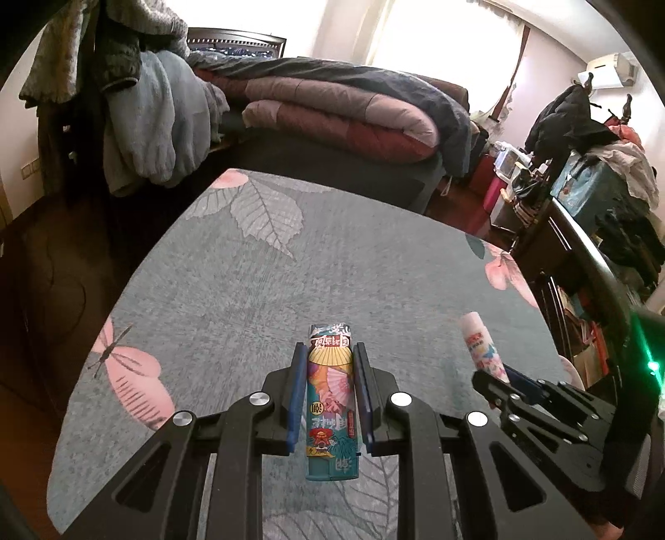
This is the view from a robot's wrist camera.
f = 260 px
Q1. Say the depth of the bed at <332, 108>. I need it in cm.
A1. 52.1 cm

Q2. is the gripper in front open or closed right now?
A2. It's closed on a colorful printed packet, with the jaws held apart by its width.

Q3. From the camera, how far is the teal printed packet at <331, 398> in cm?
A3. 10.1 cm

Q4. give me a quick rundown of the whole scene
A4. A gripper is holding a colorful printed packet over a grey surface with a leaf and pink butterfly pattern, and a white tube-like item is off to the right by another black mechanism. Behind it is a bed piled with bedding in a cluttered bedroom. Clothes hang on the left, and more clothes and belongings are heaped on the right near a bright window.

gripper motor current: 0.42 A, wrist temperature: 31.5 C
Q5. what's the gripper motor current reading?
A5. The gripper motor current is 0.42 A.

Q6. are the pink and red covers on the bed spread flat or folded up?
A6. They're folded up in a thick pile.

